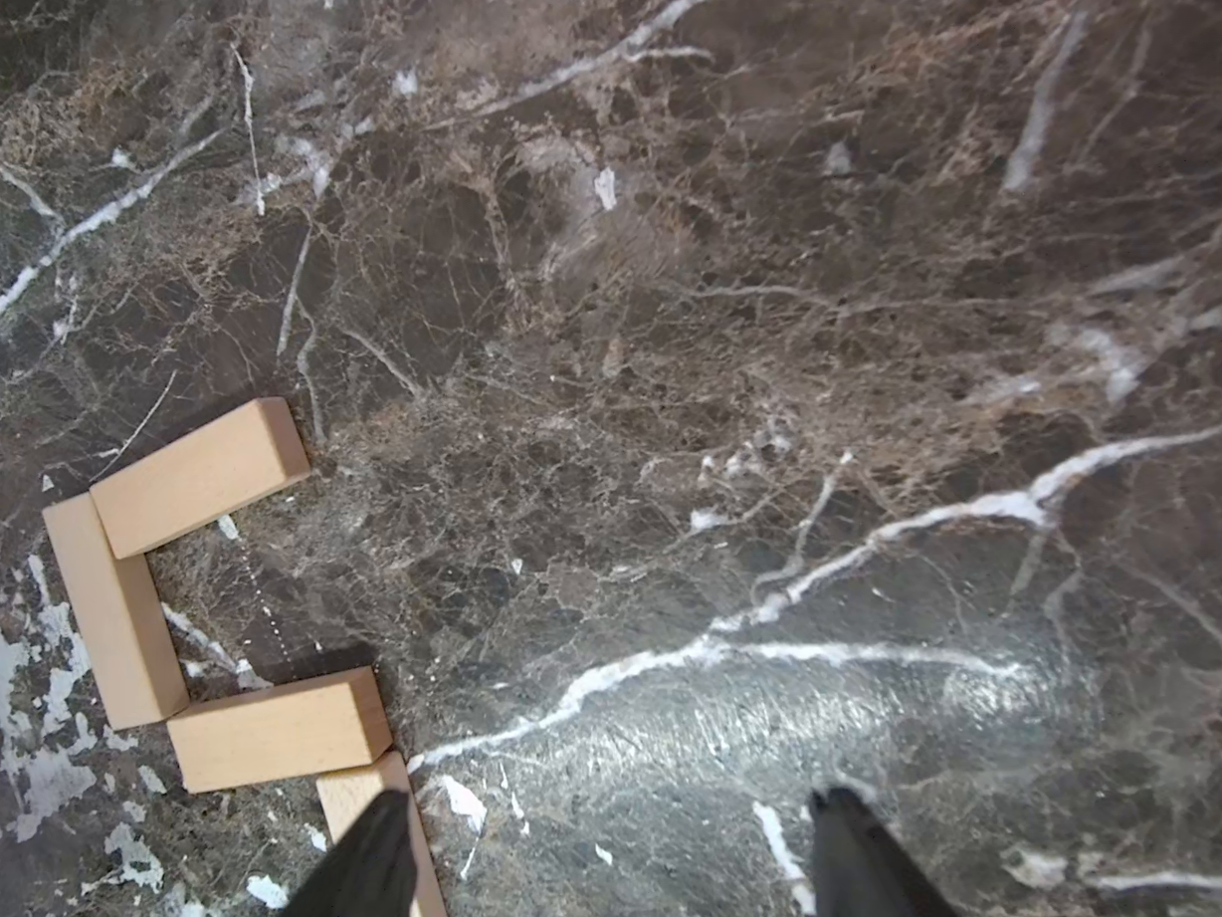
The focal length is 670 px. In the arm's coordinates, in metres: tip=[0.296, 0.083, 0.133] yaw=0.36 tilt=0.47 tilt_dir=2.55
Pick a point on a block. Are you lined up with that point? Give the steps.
Block: pixel (241, 456)
Spot straight below the gripper: (722, 588)
Gap right in the picture: about -0.170 m
Gap up in the picture: about 0.034 m
Picture right, in the arm's axes = (cos(yaw), sin(yaw)) = (cos(0.36), sin(0.36)) = (0.936, 0.352)
Picture up, in the arm's axes = (-sin(yaw), cos(yaw)) = (-0.352, 0.936)
Move = gap right * picture right + gap up * picture up = -0.170 * (0.936, 0.352) + 0.034 * (-0.352, 0.936) = (-0.171, -0.028) m
Goal = tip + move = (0.296, 0.083) + (-0.171, -0.028) = (0.125, 0.055) m
Distance to move = sqrt((-0.171)^2 + (-0.028)^2) = 0.173 m
Lined up (within 0.02 m)? 0.173 >= 0.02, so no
